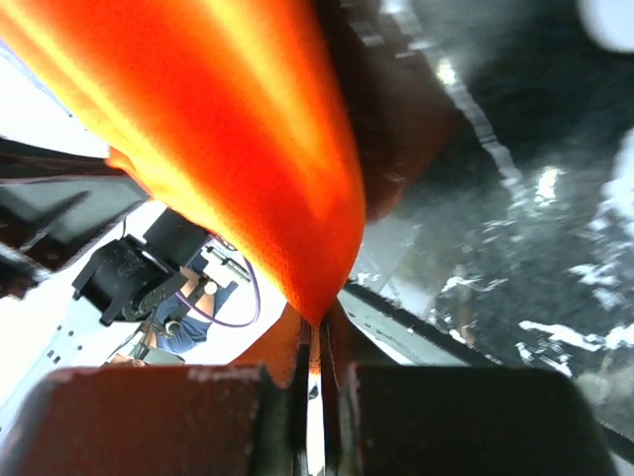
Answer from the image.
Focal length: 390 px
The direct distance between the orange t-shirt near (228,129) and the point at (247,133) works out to 0.4cm.
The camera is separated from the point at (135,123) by 8.3cm.
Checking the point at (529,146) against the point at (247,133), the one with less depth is the point at (529,146).
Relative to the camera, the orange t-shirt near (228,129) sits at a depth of 8.3cm.
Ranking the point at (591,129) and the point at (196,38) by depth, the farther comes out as the point at (196,38).
